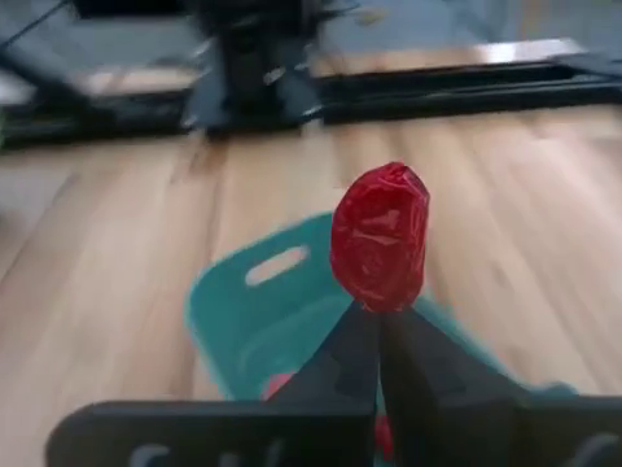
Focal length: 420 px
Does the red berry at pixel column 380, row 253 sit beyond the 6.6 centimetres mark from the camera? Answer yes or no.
yes
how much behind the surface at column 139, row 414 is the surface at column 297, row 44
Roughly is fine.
38 centimetres
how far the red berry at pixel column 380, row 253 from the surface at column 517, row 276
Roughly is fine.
20 centimetres
